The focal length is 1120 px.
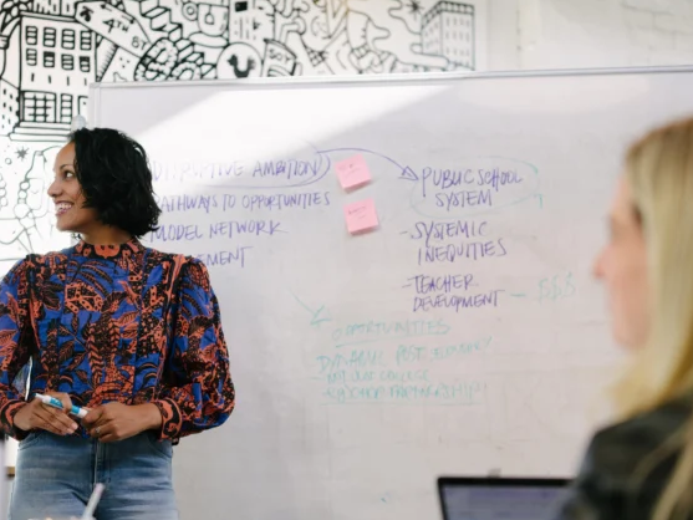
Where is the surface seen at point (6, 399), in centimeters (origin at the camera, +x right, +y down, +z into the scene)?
(-76, 31, 246)

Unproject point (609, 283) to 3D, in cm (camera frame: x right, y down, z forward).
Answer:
(27, 2, 118)

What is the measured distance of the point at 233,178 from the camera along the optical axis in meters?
3.08

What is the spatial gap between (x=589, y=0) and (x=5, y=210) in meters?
2.33

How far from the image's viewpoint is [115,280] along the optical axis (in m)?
2.57

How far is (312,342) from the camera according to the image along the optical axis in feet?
9.79

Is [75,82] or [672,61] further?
[672,61]

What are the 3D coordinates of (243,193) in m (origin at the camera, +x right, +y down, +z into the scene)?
(-0.28, -0.18, 3.07)

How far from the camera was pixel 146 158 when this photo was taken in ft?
9.25

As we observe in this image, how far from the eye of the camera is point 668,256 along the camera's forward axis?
3.25 ft

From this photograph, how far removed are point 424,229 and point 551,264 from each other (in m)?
0.35

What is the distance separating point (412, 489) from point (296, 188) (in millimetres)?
862

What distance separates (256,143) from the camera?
310 centimetres

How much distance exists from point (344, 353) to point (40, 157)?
1196 millimetres

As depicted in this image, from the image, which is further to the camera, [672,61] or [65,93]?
[672,61]

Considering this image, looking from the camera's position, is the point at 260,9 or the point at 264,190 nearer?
the point at 264,190

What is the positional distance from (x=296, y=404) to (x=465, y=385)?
0.45 m

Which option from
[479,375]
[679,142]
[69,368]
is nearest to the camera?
[679,142]

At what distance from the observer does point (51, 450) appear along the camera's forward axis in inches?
95.3

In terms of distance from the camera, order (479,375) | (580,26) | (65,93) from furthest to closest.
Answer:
(580,26), (65,93), (479,375)

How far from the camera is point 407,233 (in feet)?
9.95

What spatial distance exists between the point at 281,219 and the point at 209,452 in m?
0.66

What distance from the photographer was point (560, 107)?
10.1 feet
